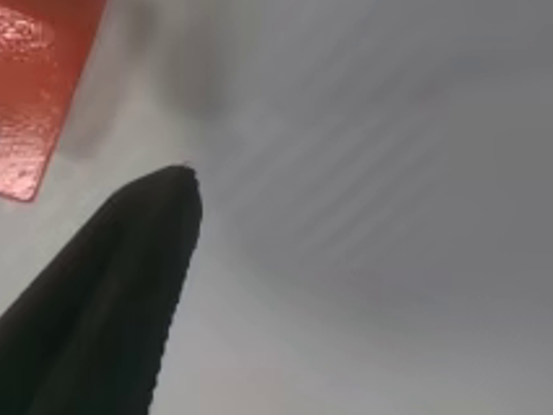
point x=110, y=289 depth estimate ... 10.4 cm.
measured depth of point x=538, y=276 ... 15.4 cm.
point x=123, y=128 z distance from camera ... 13.4 cm.
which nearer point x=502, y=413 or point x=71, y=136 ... Point x=71, y=136.
